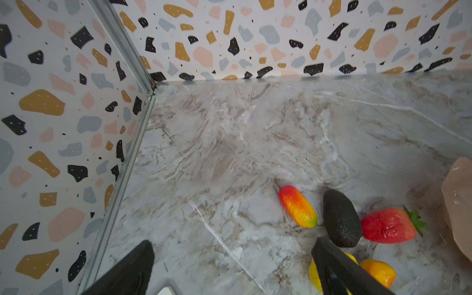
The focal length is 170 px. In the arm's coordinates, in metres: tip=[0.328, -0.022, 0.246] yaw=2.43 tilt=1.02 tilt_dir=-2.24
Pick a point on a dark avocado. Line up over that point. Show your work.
Dark avocado: at (343, 225)
Spot straight below the gripper: (241, 257)
Offset right in the picture ≈ 0.167 m
Offset up in the picture ≈ 0.038 m
Picture right, in the arm's axes = (cos(yaw), sin(yaw)) = (cos(2.43), sin(2.43)) = (-0.757, 0.653)
Picture up, in the arm's axes = (-sin(yaw), cos(yaw)) = (-0.653, -0.757)
Move = offset right × picture right + offset up × picture up = 0.167 × (-0.757, 0.653) + 0.038 × (-0.653, -0.757) = (-0.151, 0.080) m
New position = tip + move = (0.328, -0.022) + (-0.151, 0.080) = (0.177, 0.058) m
Distance to move = √((-0.151)² + 0.080²) = 0.171 m
Lined up already (within 0.02 m)? 0.171 ≥ 0.02, so no
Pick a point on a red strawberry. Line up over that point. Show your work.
Red strawberry: at (390, 225)
Spot straight below the gripper: (241, 257)
Offset right in the picture ≈ 0.245 m
Offset up in the picture ≈ 0.038 m
Picture right, in the arm's axes = (cos(yaw), sin(yaw)) = (cos(2.43), sin(2.43)) = (-0.757, 0.653)
Picture up, in the arm's axes = (-sin(yaw), cos(yaw)) = (-0.653, -0.757)
Move = offset right × picture right + offset up × picture up = 0.245 × (-0.757, 0.653) + 0.038 × (-0.653, -0.757) = (-0.210, 0.131) m
New position = tip + move = (0.328, -0.022) + (-0.210, 0.131) = (0.118, 0.109) m
Distance to move = √((-0.210)² + 0.131²) = 0.248 m
Lined up already (within 0.02 m)? 0.248 ≥ 0.02, so no
